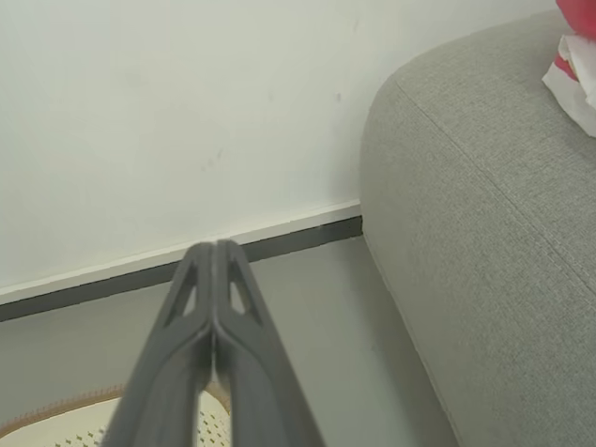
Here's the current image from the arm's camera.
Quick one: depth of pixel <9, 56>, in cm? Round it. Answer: Approx. 55 centimeters
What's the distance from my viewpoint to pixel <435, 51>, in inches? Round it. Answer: Approx. 21 inches
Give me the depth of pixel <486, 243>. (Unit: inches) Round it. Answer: Approx. 13 inches
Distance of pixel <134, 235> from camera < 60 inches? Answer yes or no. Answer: Yes
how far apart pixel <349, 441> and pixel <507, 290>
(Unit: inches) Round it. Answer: Approx. 13 inches
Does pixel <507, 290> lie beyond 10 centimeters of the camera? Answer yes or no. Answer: Yes
